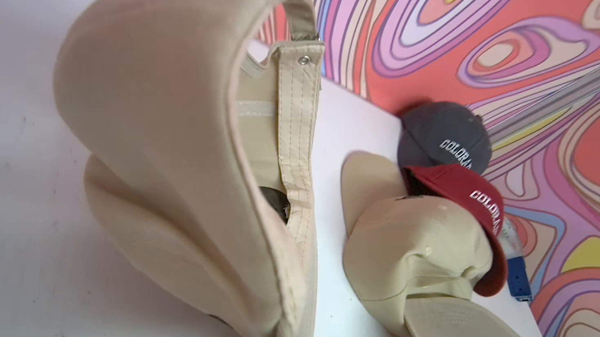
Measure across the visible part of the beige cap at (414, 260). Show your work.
Physical size ≈ 19.6 cm
Edge pixels: (344, 214), (469, 297)
Size in the image = √((469 - 344)² + (297 - 214)²) = 150 px
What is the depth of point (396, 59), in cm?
51.3
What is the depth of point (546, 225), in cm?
64.9
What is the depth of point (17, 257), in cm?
16.0
